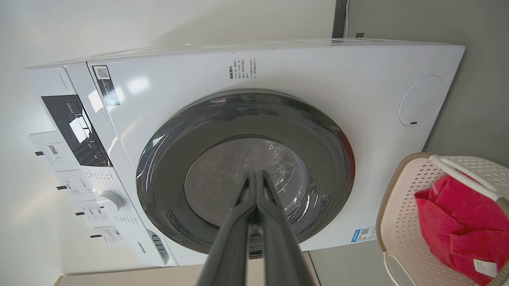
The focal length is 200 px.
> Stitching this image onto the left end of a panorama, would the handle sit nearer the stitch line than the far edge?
yes
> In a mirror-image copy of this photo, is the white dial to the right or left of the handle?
right
